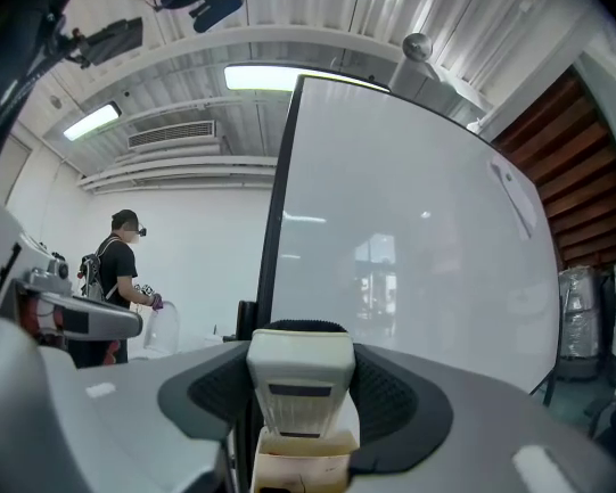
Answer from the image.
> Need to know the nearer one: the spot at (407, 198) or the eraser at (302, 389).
the eraser at (302, 389)
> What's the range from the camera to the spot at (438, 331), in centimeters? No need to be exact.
~22 cm
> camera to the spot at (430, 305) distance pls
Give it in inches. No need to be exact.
~9 in
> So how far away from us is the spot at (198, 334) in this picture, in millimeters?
~1661 mm
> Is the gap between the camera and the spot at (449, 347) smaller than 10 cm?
no
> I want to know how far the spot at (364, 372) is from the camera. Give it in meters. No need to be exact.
~0.07 m
